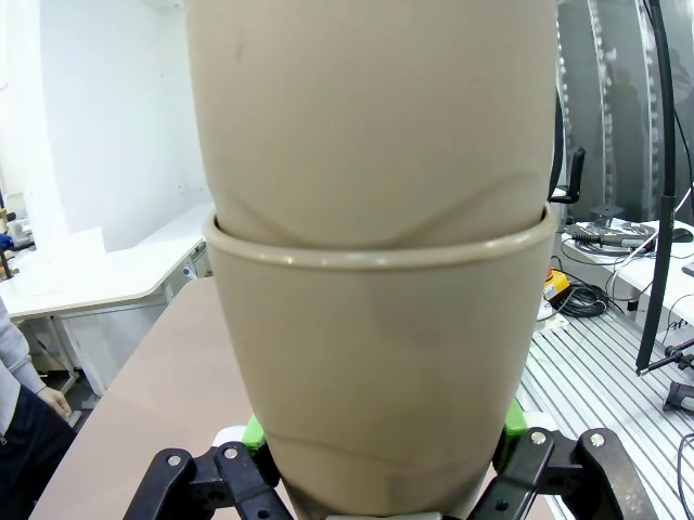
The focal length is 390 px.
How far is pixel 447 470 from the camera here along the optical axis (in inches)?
3.32

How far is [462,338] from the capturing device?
0.067m

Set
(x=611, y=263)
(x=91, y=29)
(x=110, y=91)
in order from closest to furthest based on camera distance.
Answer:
1. (x=611, y=263)
2. (x=91, y=29)
3. (x=110, y=91)

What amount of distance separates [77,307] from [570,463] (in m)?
1.291

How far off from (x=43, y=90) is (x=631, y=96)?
4297 mm

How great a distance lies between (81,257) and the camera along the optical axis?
4.176ft

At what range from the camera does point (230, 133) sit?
0.201ft

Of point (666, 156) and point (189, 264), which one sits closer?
point (666, 156)

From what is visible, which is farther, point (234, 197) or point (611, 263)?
point (611, 263)

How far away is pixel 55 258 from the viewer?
1.205 m

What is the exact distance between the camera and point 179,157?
3205 millimetres

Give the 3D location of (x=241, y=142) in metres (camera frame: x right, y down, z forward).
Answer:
(-0.017, -0.021, 0.061)

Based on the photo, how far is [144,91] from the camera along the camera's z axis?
253.7cm

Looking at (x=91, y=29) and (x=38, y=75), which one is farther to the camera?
(x=91, y=29)

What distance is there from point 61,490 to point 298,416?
0.525 metres

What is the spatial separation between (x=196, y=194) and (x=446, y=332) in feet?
11.903

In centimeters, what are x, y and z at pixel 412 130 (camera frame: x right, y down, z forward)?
(0.9, -2.0, 5.4)

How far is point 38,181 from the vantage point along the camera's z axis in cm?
146.6

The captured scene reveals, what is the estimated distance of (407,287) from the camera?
0.061m

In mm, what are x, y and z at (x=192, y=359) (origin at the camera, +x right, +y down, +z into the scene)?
(-277, 163, 654)

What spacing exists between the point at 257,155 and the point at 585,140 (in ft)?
14.901

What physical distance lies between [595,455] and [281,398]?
7.8 cm

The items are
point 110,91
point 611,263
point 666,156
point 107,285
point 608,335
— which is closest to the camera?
point 666,156
